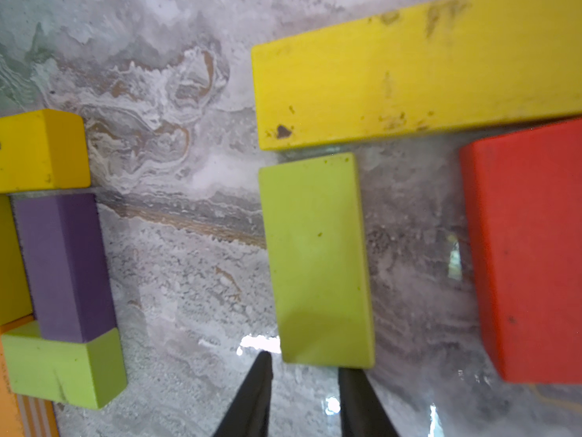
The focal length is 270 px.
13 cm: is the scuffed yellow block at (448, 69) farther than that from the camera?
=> no
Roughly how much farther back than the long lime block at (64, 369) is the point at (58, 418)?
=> approximately 3.3 cm
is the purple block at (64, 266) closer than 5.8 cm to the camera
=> no
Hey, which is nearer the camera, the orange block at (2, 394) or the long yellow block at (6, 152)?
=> the long yellow block
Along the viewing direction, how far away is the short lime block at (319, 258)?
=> approximately 7.9 cm
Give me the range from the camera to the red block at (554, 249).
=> approximately 6.0 cm
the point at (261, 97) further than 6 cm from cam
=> yes
